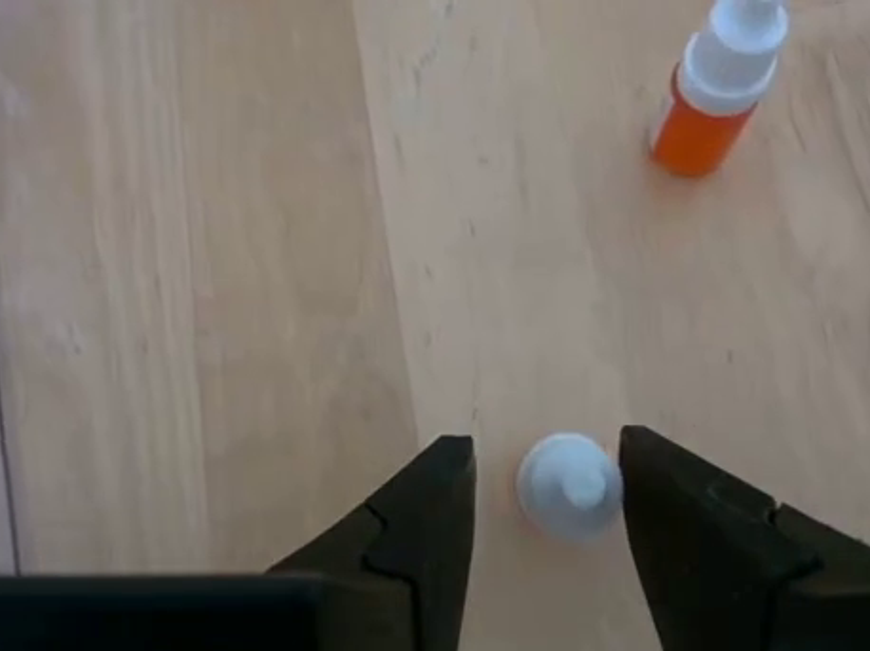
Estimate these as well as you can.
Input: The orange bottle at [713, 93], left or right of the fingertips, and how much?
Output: right 0.033 metres
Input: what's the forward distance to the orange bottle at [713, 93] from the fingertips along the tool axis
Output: about 0.033 metres
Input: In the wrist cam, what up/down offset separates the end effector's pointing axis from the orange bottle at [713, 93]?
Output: up 0.060 metres
